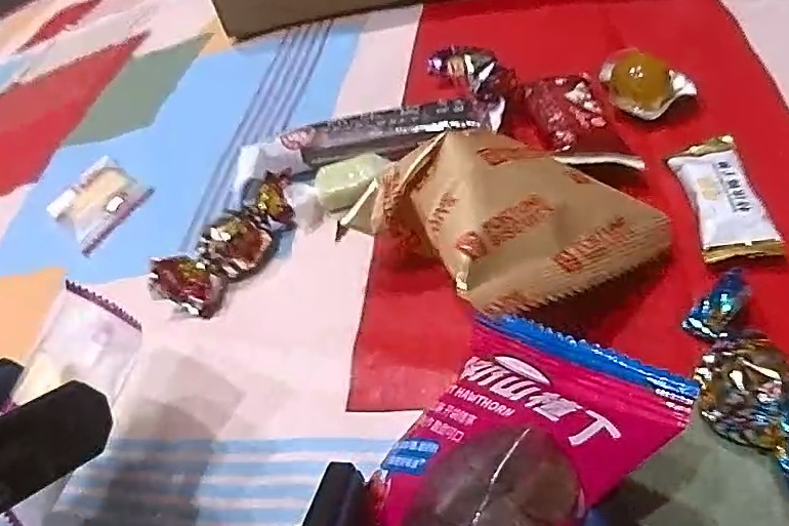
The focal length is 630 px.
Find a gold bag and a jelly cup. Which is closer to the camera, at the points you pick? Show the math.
Gold bag: pixel (518, 228), depth ≈ 15.2 cm
Jelly cup: pixel (647, 79), depth ≈ 22.0 cm
Compare the depths: 15.2 < 22.0
Closer to the camera: gold bag
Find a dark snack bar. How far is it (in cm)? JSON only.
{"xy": [396, 135], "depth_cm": 22.1}
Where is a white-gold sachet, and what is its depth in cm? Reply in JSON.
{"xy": [723, 197], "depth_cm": 18.0}
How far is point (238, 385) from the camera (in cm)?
18.0
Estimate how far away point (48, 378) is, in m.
0.14
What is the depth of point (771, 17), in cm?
26.2
